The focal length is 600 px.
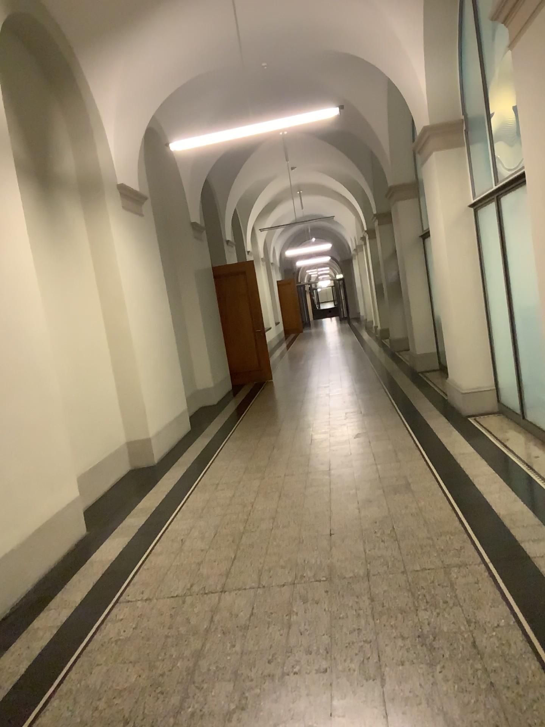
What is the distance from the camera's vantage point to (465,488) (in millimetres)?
4270

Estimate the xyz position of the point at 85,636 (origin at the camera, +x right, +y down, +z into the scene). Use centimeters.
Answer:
(-95, 139, 306)

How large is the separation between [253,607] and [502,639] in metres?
1.20

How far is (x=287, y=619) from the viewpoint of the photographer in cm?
291

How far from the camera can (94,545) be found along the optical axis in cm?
425

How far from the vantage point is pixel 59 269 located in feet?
16.0

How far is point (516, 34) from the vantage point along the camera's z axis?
3.46 meters

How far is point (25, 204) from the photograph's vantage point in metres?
4.34

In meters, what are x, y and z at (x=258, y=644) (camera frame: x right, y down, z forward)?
(-0.07, 1.28, 2.73)

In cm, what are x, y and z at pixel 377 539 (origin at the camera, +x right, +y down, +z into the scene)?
(63, 108, 366)

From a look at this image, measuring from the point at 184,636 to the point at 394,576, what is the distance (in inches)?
43.8

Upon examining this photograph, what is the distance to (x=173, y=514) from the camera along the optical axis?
4.63 meters

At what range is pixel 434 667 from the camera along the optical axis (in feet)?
7.84

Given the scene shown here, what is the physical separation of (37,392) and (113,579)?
1394 mm

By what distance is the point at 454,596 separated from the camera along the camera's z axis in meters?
2.89

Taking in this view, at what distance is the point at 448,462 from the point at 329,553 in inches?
67.5

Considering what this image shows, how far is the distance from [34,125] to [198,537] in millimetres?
3371
